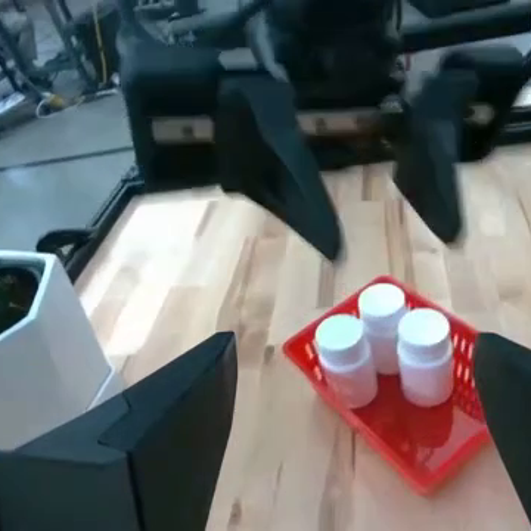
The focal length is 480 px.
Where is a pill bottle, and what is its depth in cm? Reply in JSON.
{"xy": [384, 309], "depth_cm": 37.4}
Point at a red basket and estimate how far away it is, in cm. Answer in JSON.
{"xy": [425, 440], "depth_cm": 36.3}
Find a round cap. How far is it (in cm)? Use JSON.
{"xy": [422, 326], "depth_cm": 35.5}
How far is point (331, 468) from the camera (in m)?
0.36
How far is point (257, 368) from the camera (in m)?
0.45
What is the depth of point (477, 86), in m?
0.24
